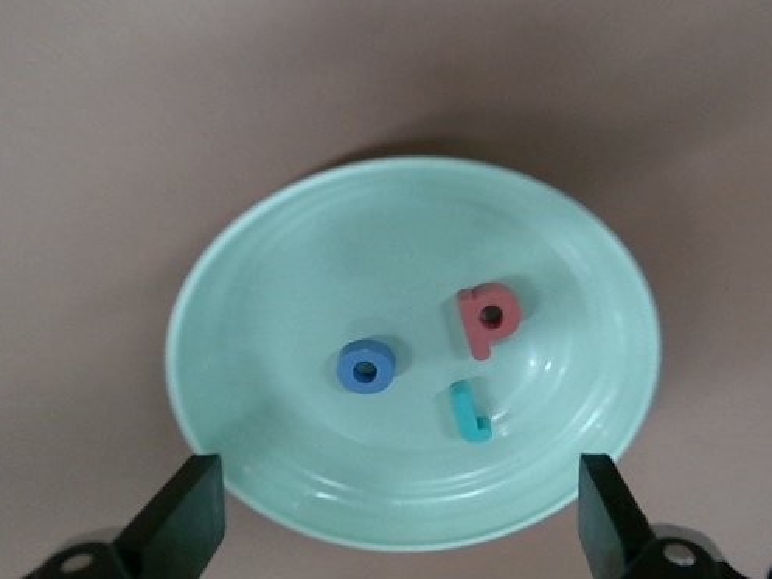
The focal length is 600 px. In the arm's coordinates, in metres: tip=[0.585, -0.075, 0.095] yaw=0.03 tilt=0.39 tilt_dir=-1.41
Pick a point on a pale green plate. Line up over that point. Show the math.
Pale green plate: pixel (252, 311)
Spot straight below the gripper: (402, 284)
Error right in the image ≈ -0.062 m
Error up in the image ≈ -0.008 m
Image right, in the arm's axes = (cos(yaw), sin(yaw)) = (cos(0.03), sin(0.03)) = (1.000, 0.030)
Image up, in the arm's axes = (-sin(yaw), cos(yaw)) = (-0.030, 1.000)
Move = error right × image right + error up × image up = -0.062 × (1.000, 0.030) + (-0.008) × (-0.030, 1.000) = (-0.062, -0.010) m
Goal = tip + move = (0.585, -0.075) + (-0.062, -0.010) = (0.523, -0.085) m
Distance to move = √((-0.062)² + (-0.010)²) = 0.063 m
Lined up before moving (within 0.02 m)? 0.063 ≥ 0.02, so no
